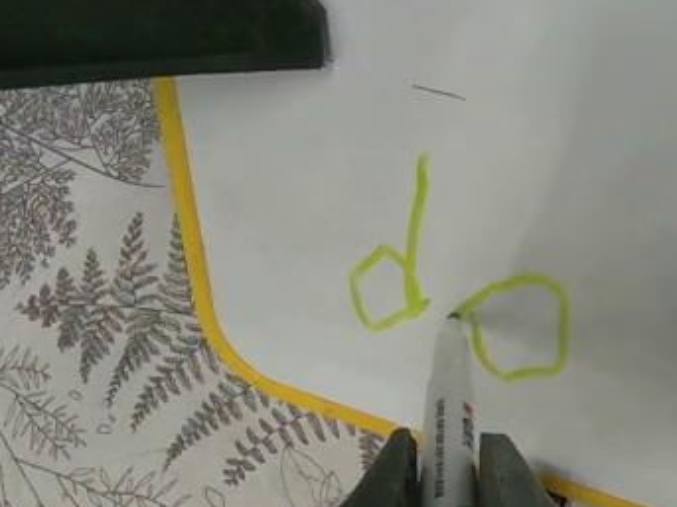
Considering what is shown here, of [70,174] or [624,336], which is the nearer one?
[624,336]

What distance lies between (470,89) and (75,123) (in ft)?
0.663

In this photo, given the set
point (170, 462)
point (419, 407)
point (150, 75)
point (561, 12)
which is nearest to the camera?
point (561, 12)

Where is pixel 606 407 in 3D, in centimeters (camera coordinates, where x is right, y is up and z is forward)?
(6.6, -3.8, 20.1)

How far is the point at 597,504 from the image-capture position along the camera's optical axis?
0.722ft

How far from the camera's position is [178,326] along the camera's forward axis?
29.4 cm

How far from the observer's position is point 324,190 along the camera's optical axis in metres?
0.203

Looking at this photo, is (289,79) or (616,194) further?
(289,79)

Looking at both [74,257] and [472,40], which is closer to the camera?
[472,40]

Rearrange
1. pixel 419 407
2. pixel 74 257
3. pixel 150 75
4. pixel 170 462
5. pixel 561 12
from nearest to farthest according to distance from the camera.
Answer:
pixel 561 12 < pixel 150 75 < pixel 419 407 < pixel 170 462 < pixel 74 257

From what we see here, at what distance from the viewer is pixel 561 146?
17.0 centimetres

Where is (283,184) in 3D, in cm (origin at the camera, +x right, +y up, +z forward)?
(-1.2, 1.6, 20.8)

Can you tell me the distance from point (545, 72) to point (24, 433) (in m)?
0.217

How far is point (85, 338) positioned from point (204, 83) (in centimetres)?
13.1

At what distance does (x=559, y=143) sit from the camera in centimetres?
17.0

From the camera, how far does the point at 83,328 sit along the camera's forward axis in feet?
0.994

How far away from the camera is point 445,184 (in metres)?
0.187

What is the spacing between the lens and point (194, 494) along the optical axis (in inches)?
10.69

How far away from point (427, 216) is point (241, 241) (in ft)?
0.177

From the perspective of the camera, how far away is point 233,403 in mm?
279

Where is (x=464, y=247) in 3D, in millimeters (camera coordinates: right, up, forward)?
(29, 1, 194)

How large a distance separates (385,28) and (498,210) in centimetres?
4.4

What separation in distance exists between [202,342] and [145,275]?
0.033 meters
